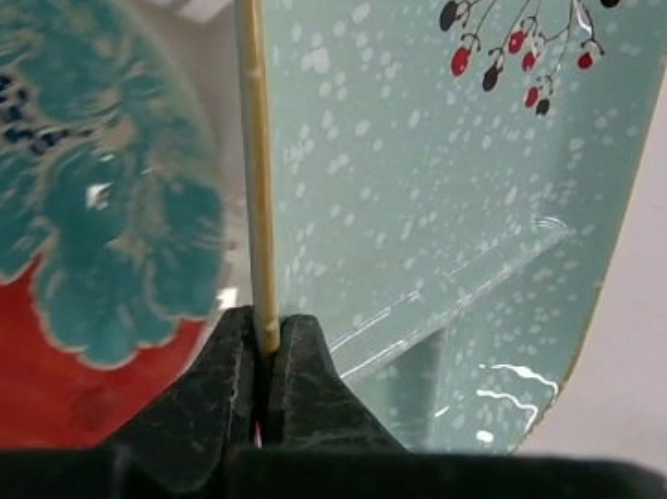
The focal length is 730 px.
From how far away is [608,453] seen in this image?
596 millimetres

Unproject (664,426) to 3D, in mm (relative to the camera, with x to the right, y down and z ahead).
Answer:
(288, 154, 638)

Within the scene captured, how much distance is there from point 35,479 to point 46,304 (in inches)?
10.98

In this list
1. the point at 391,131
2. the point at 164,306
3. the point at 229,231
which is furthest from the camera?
the point at 229,231

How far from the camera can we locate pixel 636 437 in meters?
0.62

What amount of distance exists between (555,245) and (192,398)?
0.496ft

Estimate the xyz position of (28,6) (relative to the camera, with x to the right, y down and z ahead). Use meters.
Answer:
(-0.120, -0.095, 0.277)

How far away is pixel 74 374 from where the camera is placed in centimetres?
29.6

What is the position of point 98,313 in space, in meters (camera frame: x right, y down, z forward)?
(-0.100, 0.028, 0.305)

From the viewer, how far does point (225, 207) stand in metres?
0.34

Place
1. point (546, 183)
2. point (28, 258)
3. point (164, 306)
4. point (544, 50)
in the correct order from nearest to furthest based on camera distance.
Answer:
point (544, 50) → point (546, 183) → point (28, 258) → point (164, 306)

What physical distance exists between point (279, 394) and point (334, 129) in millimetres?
69

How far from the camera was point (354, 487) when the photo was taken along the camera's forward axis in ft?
0.11

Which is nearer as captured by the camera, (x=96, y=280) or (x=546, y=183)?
(x=546, y=183)

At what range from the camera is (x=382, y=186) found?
0.17 metres

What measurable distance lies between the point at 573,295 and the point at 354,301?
3.37 inches

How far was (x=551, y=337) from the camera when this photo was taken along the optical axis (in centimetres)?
22.9

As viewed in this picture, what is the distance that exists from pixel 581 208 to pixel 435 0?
0.286 ft

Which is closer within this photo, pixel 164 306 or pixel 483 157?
pixel 483 157

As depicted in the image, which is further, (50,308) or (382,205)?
(50,308)

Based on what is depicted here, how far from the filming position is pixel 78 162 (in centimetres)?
30.0

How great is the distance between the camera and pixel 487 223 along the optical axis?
0.658 feet

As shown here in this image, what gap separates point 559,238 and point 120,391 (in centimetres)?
19.2
